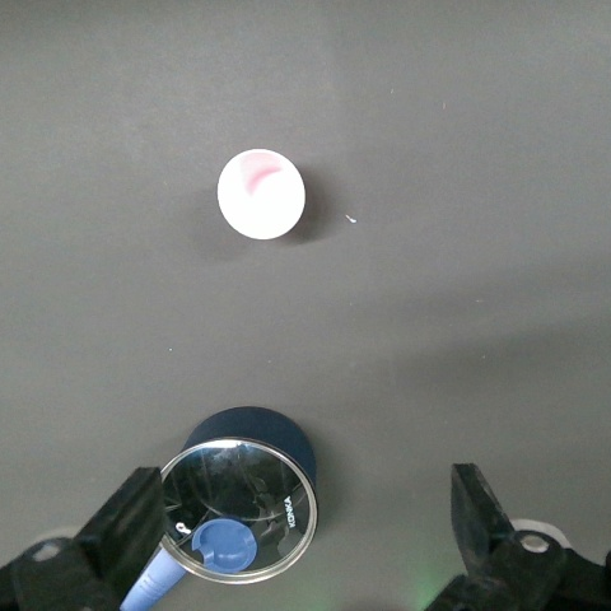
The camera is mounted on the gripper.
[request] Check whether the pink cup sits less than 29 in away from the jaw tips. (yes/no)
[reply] Yes
